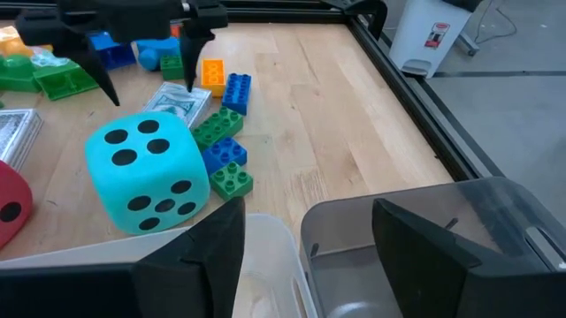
With zero at the image's left edge, would a horizontal ruler reading at the cyan die at pixel (144, 159) exceed one at the blue brick at pixel (236, 93)?
No.
As the wrist camera sees it, which direction, left or right, takes the gripper away from contact with the blue brick at pixel (236, 93)?
Right.
When the gripper slides sideways to push the orange brick at pixel (213, 76), which side of the gripper trails, right or left, from the camera's view?
Right.
If the cyan die at pixel (144, 159) slid sideways at a constant speed, which way, left or right, would get it out of the photo sooner?
Left.
With pixel rows counted downward from the top edge, which has the smaller row number, the orange brick at pixel (213, 76) or the cyan die at pixel (144, 159)?
The orange brick.
